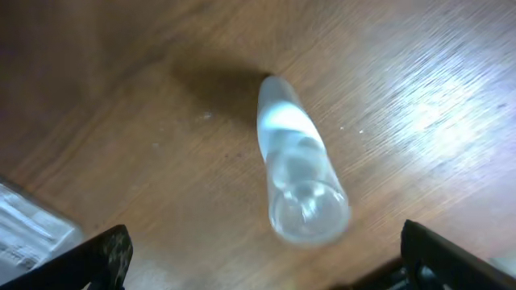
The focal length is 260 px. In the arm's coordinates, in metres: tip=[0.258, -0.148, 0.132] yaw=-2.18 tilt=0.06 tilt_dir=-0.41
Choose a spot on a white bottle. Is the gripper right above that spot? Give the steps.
White bottle: at (309, 208)
Where the gripper would land: (258, 124)
Offset right in the image ≈ 0.020 m
Offset up in the image ≈ 0.009 m (as if seen from straight overhead; perspective puts the point's pixel below the landing spot)
Image right, in the arm's axes = (cos(yaw), sin(yaw)) = (cos(-2.18), sin(-2.18)) = (-0.572, -0.820)
Image up, in the arm's axes = (-sin(yaw), cos(yaw)) = (0.820, -0.572)
Move = offset right * image right + offset up * image up = 0.020 * (-0.572, -0.820) + 0.009 * (0.820, -0.572) = (-0.004, -0.022) m
Goal = tip + move = (0.258, -0.148) + (-0.004, -0.022) = (0.254, -0.170) m
Length of the move = sqrt((-0.004)^2 + (-0.022)^2) = 0.022 m
Lined up (within 0.02 m)? 0.022 >= 0.02, so no
